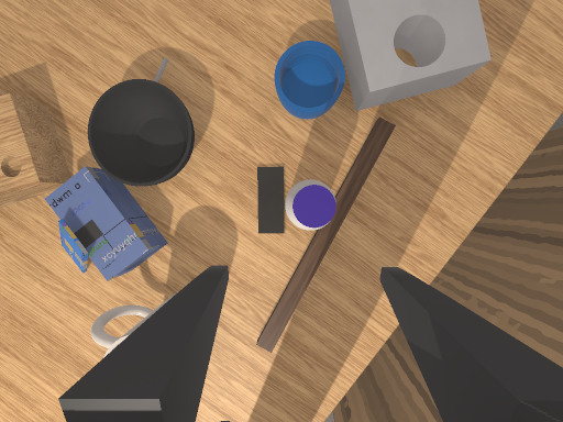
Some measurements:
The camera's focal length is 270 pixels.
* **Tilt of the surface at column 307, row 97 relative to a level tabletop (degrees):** 0
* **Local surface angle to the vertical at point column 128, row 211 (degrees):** 1
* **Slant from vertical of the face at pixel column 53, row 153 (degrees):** 0
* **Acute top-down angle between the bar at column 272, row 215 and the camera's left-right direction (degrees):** 89
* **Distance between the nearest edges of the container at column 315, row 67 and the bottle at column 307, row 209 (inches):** 3
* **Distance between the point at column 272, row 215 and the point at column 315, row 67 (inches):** 7
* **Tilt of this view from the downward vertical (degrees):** 3
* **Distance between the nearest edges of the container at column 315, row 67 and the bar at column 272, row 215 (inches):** 2
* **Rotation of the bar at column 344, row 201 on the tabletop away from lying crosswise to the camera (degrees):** 62
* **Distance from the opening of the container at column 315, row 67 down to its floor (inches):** 1
